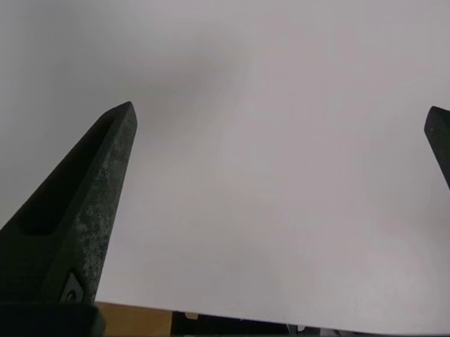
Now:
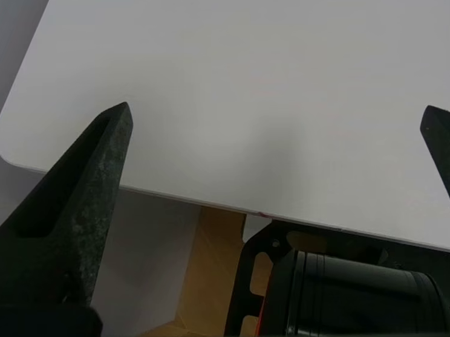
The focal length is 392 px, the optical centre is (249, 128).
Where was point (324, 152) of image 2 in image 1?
[222, 256]
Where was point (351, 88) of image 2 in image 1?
[241, 198]
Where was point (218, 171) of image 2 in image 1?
[138, 277]
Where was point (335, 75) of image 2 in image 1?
[228, 187]
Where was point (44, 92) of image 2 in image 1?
out of view
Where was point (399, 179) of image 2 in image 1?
[280, 275]
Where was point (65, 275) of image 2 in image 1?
on the gripper
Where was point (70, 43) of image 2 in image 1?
out of view
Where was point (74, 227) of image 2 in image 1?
on the gripper
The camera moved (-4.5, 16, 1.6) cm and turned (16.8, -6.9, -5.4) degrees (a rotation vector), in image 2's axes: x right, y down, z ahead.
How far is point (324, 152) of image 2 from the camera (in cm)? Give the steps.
Match in image 1: (222, 256)
Lens distortion: small
Without the rotation = (222, 256) rotated by (-16.8, 6.9, 5.4) degrees = (249, 399)
Disparity in y = 399 − 152 = 247 px
Pixels from centre = 399 − 128 = 271 px
Depth = (focal length × move down − pixels from centre × move ahead) / disparity = (392 × 16 − 271 × 1.6) / 247 = (6272 − 433.6) / 247 = 5838.4 / 247 = 23.6 cm
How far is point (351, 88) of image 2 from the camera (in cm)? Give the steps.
Match in image 1: (241, 198)
Lens distortion: small
Without the rotation = (241, 198) rotated by (-16.8, 6.9, 5.4) degrees = (277, 329)
Disparity in y = 329 − 88 = 241 px
Pixels from centre = 329 − 128 = 201 px
Depth = (focal length × move down − pixels from centre × move ahead) / disparity = (392 × 16 − 201 × 1.6) / 241 = (6272 − 321.6) / 241 = 5950.4 / 241 = 24.7 cm
